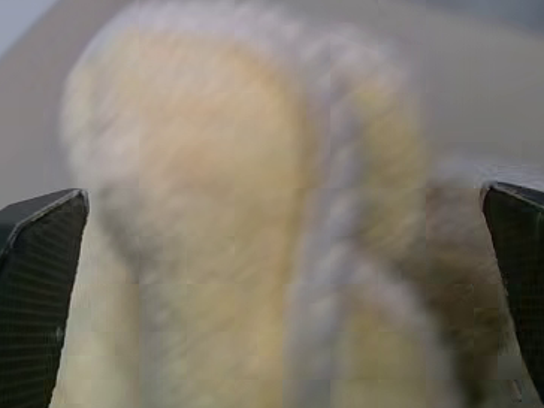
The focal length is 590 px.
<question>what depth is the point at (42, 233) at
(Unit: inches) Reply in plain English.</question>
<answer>The distance from the camera to the point at (42, 233) is 3.2 inches.</answer>
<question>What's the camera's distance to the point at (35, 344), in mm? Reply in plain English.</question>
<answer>The point at (35, 344) has a depth from the camera of 77 millimeters.</answer>
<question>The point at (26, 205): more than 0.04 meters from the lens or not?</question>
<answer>Yes</answer>
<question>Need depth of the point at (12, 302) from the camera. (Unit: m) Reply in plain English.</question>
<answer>In camera coordinates, the point at (12, 302) has a depth of 0.070 meters.</answer>
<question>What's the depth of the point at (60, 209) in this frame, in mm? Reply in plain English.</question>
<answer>Measured from the camera, the point at (60, 209) is 92 millimeters away.</answer>
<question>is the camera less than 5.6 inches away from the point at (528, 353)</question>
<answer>Yes</answer>
